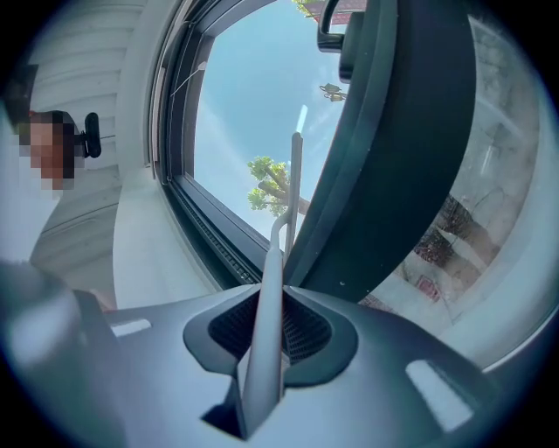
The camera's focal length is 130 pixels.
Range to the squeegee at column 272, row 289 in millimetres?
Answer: Roughly 92 mm from the viewpoint.
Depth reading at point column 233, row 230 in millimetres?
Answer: Looks like 346 mm.
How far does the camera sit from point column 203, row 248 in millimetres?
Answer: Approximately 327 mm.
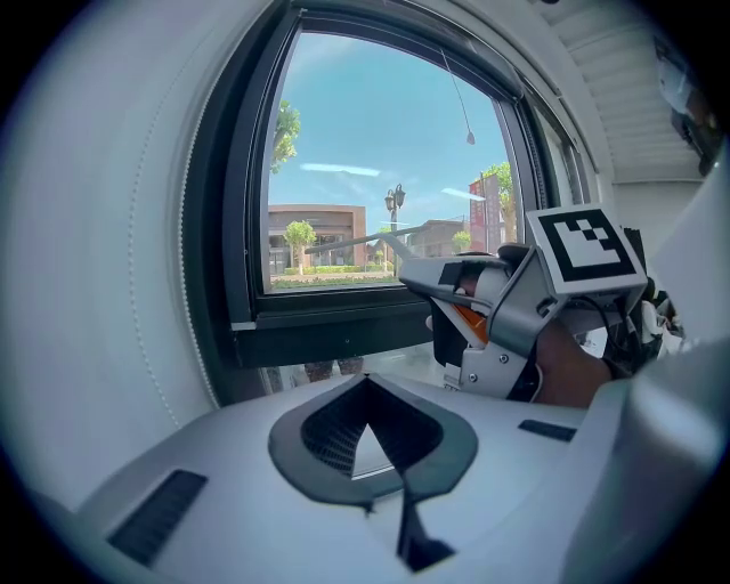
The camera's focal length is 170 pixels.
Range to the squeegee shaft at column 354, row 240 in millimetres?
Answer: Roughly 339 mm from the viewpoint.
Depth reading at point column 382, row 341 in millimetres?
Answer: Looks like 276 mm.
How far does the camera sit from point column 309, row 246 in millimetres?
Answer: Approximately 309 mm.
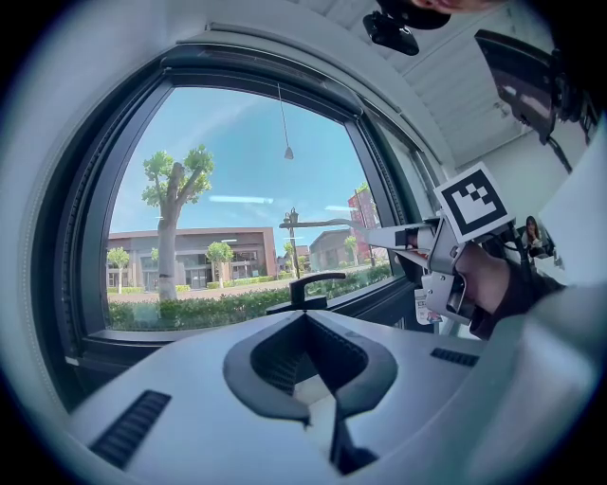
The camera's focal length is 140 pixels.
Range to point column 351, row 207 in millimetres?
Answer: Roughly 476 mm from the viewpoint.
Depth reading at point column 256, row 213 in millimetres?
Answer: Looks like 334 mm.
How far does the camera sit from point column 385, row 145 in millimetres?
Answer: Approximately 480 mm.
